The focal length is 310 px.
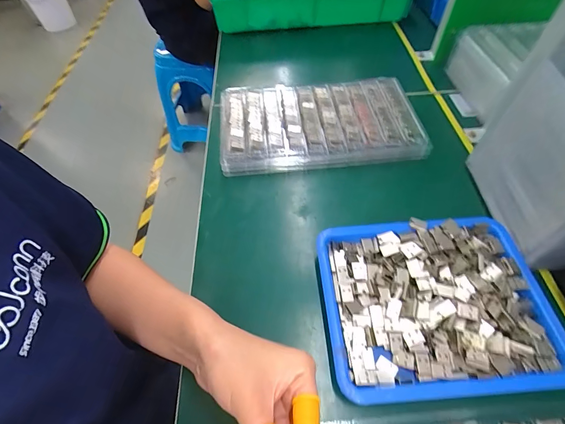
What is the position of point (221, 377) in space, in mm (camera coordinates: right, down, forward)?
(-41, 112, 209)

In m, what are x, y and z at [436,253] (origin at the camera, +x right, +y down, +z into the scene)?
(0.164, 0.044, 0.328)

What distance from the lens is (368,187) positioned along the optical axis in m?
0.426

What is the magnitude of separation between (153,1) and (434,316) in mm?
1187

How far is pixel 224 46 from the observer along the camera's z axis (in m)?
0.713

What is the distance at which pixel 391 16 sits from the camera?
69.9cm

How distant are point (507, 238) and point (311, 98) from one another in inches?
13.22

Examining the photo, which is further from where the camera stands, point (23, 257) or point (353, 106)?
point (353, 106)

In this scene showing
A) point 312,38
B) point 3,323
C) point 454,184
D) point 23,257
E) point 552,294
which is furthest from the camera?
point 312,38

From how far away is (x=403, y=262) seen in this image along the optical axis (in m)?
0.331

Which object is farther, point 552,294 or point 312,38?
point 312,38

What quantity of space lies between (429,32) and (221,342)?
0.755 meters

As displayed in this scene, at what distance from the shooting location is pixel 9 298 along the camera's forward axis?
17.9cm

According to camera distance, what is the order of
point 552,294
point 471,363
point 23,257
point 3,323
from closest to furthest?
point 3,323
point 23,257
point 471,363
point 552,294

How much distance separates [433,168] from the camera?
0.429 m

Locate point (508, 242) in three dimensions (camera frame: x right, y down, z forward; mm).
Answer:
(252, 34, 344)

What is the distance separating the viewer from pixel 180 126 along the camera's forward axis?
151.8 centimetres

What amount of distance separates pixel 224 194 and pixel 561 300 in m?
0.397

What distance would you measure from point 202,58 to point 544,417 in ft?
4.013

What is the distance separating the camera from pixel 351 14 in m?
0.700

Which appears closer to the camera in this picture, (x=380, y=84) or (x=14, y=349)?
(x=14, y=349)

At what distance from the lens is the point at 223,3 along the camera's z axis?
640 millimetres

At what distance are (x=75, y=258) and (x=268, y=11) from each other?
65.3 centimetres
